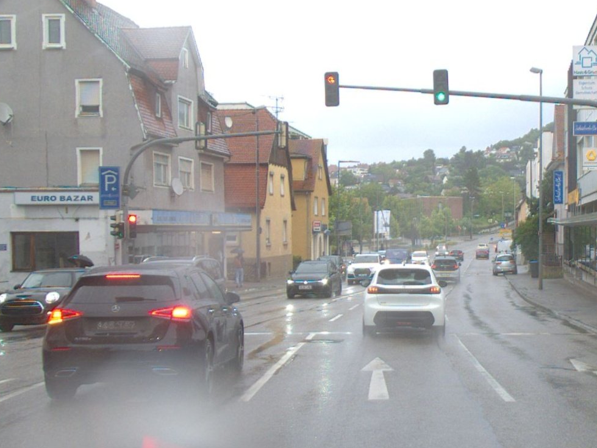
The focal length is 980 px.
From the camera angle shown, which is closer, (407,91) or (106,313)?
(106,313)

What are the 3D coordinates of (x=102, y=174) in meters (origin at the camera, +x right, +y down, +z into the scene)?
(-7.09, -1.69, 37.16)

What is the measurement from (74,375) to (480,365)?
6236 millimetres

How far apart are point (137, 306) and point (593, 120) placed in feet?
92.8

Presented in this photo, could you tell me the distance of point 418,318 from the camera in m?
18.7

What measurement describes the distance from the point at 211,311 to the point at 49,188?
35355mm

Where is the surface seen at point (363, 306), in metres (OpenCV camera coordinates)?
(1.27, 1.55, 19.29)

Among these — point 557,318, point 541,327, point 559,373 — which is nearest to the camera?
point 559,373

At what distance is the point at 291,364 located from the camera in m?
14.4

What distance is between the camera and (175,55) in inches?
1896

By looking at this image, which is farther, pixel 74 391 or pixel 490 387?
pixel 490 387

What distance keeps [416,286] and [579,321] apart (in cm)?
691

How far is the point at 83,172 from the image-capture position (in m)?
45.0

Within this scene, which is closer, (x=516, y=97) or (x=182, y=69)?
(x=516, y=97)

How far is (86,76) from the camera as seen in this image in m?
44.9

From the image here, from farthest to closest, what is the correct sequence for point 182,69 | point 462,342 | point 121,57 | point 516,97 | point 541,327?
point 182,69 → point 121,57 → point 516,97 → point 541,327 → point 462,342

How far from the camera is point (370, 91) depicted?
29972 mm

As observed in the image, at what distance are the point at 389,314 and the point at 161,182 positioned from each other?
2912cm

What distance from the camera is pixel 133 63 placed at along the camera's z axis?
150ft

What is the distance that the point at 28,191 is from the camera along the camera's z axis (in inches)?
1783

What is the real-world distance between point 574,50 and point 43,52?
23302 mm

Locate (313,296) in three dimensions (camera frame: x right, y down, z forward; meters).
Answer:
(0.60, 2.84, 40.42)

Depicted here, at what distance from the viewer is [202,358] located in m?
10.6
